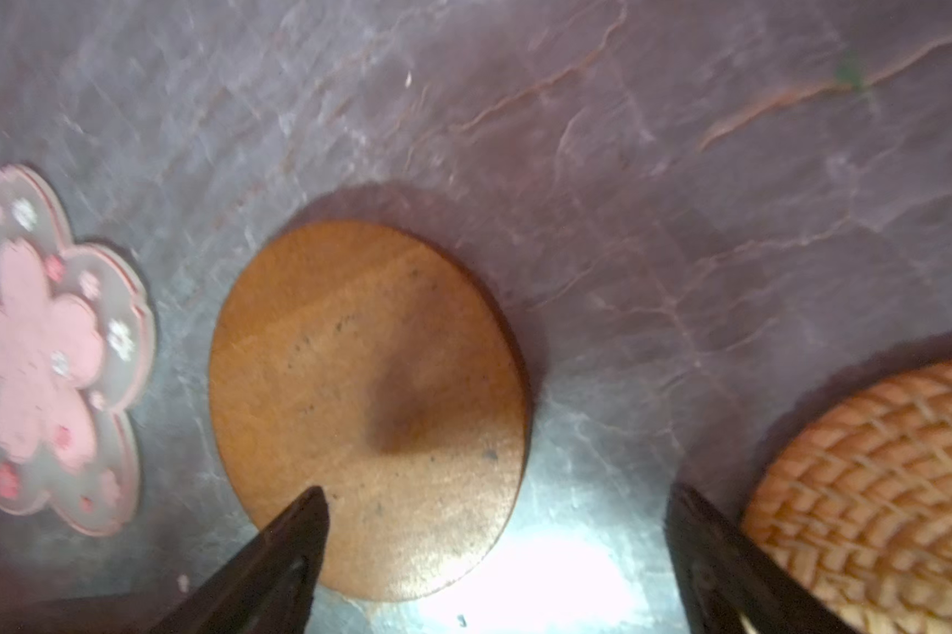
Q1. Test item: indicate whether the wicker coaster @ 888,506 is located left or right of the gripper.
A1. right

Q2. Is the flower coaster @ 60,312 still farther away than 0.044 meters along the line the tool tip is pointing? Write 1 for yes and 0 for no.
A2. 1

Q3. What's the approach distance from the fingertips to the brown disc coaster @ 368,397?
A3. 2.2 centimeters

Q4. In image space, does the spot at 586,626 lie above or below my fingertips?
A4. below

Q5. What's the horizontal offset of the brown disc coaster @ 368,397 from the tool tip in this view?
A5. 3.7 centimeters left

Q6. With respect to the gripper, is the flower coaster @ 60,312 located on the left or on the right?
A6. left

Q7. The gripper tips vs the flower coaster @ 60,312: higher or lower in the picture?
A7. lower

